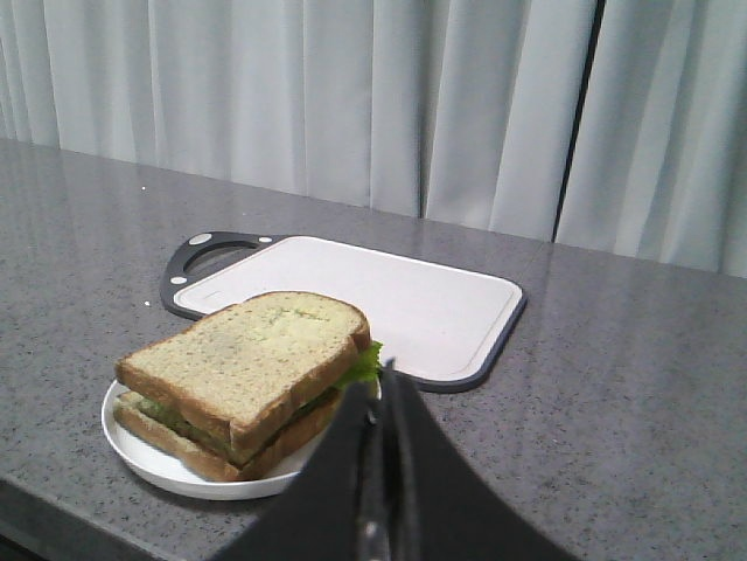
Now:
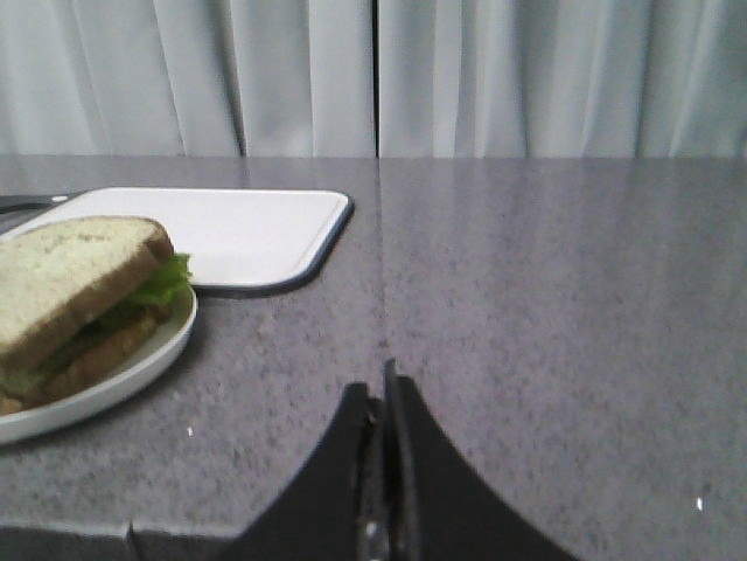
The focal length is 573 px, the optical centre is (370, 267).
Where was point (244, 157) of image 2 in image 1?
[422, 218]
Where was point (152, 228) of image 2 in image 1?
[358, 320]
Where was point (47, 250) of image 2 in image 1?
[271, 322]
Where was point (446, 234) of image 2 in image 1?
[622, 357]
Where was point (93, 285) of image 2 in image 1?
[310, 374]
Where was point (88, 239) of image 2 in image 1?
[302, 315]
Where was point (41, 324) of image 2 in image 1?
[270, 409]
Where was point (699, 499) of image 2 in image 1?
out of view
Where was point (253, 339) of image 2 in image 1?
hidden
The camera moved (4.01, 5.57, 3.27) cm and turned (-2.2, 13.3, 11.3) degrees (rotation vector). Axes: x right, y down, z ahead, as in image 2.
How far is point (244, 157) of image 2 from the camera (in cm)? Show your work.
Same point in image 1: (422, 218)
Lens distortion: small
Without the rotation = (422, 218) rotated by (2.2, -13.3, -11.3) degrees = (276, 199)
Shift in y = 199 - 157 = 42 px
Pixels from centre = 199 - 267 = -68 px
Depth = (focal length * move down - pixels from centre * move ahead) / shift = (573 * 5.57 - (-68) * 3.27) / 42 = (3191.61 - (-222.36)) / 42 = 3413.97 / 42 = 81.3 cm
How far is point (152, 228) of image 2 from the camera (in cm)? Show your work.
Same point in image 1: (358, 320)
Lens distortion: small
Without the rotation = (358, 320) rotated by (2.2, -13.3, -11.3) degrees = (232, 314)
Shift in y = 314 - 228 = 86 px
Pixels from centre = 314 - 267 = 47 px
Depth = (focal length * move down - pixels from centre * move ahead) / shift = (573 * 5.57 - 47 * 3.27) / 86 = (3191.61 - 153.69) / 86 = 3037.92 / 86 = 35.3 cm
